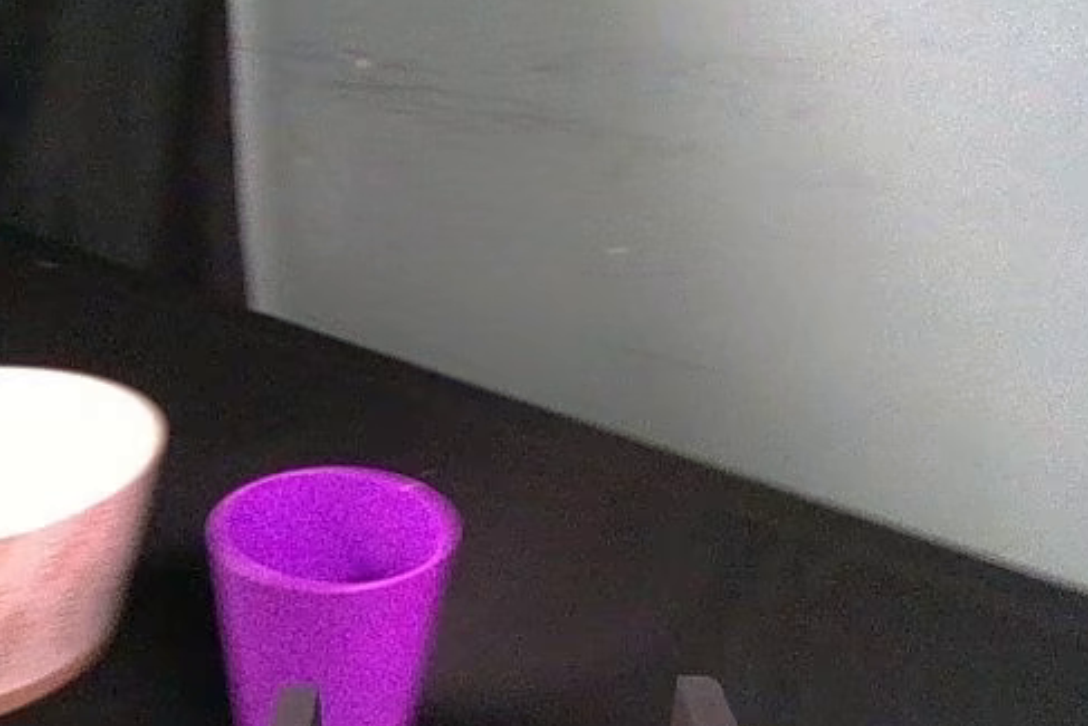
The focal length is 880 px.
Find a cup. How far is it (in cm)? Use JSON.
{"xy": [331, 619], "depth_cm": 21.1}
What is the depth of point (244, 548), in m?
0.251
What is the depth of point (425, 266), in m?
0.940
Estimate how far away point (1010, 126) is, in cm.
60.8
